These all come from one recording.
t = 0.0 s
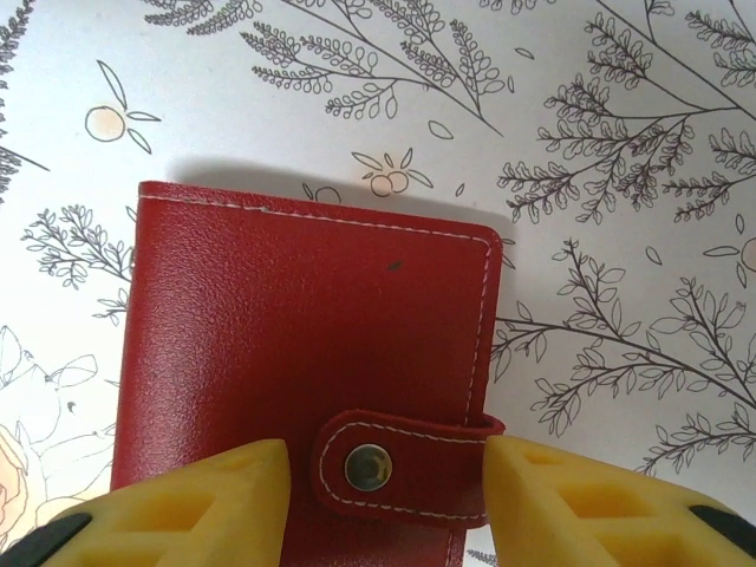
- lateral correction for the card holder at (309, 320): Left
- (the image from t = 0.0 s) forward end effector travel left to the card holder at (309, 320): 12mm
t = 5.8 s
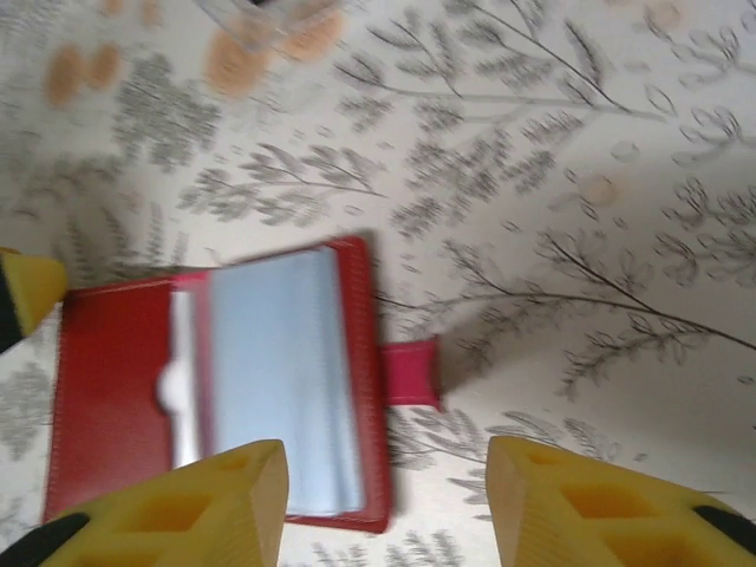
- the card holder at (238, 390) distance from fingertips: 116mm
